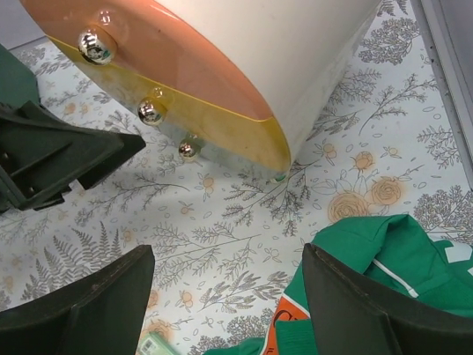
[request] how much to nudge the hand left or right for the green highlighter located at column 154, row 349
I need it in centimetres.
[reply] 7.7 cm left
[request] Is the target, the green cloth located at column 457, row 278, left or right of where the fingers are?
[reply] right
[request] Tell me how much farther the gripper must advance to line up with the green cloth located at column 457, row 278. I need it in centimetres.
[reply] around 4.8 cm
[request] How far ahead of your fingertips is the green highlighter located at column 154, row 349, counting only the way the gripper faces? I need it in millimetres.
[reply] around 35 mm
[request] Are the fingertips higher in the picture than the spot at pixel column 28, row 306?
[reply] yes
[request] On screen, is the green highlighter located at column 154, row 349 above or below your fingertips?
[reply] below
